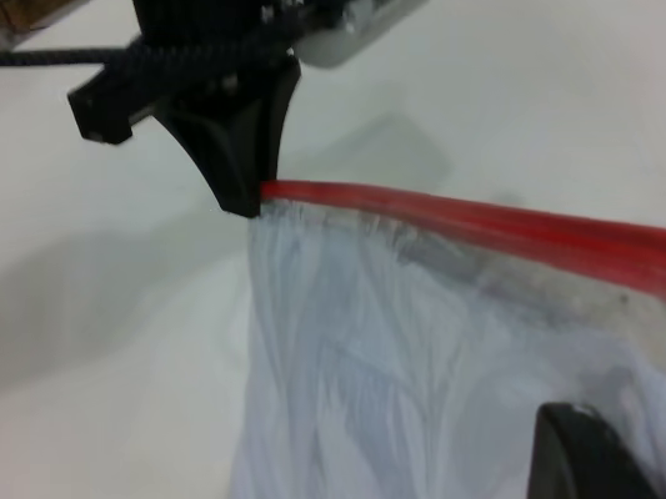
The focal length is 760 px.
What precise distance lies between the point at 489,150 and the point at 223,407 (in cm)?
22.9

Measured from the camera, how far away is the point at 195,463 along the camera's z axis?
428 millimetres

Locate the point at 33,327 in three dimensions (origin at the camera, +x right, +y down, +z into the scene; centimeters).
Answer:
(-20.8, 5.4, 52.3)

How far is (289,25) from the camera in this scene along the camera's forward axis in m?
0.276

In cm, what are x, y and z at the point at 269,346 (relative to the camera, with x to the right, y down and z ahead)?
(-3.8, 5.7, 44.6)

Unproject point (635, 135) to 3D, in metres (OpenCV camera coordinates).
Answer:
(0.177, -0.067, 0.457)

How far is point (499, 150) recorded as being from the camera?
482 mm

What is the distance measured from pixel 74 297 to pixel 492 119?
1.013 feet

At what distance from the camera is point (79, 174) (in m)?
0.598

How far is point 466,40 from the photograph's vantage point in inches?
21.42

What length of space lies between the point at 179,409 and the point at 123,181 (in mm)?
207

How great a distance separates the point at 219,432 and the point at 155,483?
0.149ft

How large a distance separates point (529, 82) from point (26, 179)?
39.6 cm

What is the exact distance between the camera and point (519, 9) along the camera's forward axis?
0.544 metres

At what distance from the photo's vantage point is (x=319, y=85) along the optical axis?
565 millimetres

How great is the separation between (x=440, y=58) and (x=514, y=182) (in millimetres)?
127

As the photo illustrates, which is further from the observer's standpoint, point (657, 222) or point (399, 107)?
point (399, 107)

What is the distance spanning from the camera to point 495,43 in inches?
21.02

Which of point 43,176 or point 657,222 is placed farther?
point 43,176

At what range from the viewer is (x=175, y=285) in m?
0.503

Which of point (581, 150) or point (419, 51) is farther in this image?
point (419, 51)
